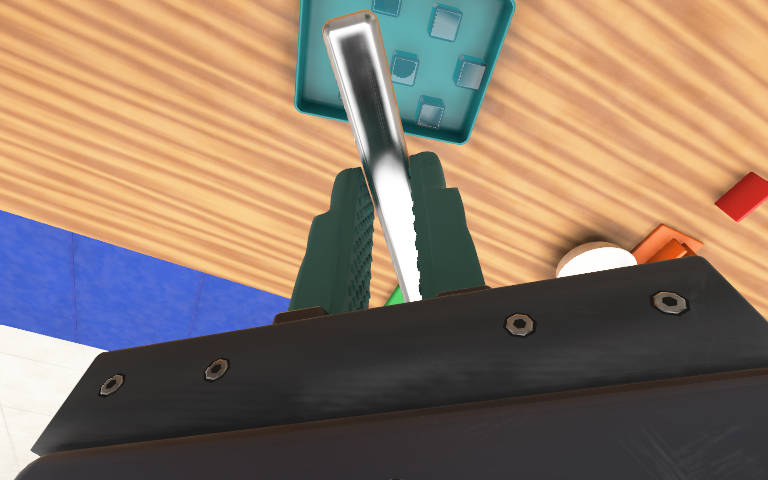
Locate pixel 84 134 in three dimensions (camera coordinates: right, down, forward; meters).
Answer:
(-0.373, -0.131, 0.485)

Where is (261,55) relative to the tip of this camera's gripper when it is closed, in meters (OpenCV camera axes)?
(-0.137, -0.180, 0.276)

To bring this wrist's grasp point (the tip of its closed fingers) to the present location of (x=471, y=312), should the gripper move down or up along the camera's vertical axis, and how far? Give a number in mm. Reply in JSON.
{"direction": "down", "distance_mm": 34}

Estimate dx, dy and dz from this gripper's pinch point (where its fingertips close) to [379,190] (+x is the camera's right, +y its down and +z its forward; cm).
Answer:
(-0.4, 0.3, -0.1)

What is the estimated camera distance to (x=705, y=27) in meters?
0.405

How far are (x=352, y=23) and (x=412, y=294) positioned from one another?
0.116m

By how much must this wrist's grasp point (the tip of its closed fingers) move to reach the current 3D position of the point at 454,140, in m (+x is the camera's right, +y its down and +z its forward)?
(0.079, -0.093, 0.300)

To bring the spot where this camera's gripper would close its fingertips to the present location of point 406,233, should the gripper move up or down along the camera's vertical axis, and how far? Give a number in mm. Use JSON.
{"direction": "down", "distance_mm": 19}

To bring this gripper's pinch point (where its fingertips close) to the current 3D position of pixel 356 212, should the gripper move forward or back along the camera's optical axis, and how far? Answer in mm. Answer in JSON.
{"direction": "back", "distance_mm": 28}

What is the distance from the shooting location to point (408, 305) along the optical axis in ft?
0.220

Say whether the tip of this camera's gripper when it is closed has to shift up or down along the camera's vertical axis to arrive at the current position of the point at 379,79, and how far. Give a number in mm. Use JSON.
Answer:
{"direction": "up", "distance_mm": 30}

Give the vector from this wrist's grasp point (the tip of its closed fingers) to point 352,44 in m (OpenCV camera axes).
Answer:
(-0.012, -0.038, -0.032)

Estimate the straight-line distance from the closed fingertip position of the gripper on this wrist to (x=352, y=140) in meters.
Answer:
0.352

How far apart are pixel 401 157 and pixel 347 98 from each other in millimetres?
28

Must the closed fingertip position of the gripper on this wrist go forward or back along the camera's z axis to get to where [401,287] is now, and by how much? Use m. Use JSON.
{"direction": "forward", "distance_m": 0.032}

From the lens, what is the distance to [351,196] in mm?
130

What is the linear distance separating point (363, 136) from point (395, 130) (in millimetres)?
11

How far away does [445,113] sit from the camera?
1.510 feet

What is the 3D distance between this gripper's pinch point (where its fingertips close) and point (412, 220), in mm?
18

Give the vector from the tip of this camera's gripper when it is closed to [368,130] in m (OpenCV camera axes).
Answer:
(-0.008, -0.016, -0.015)
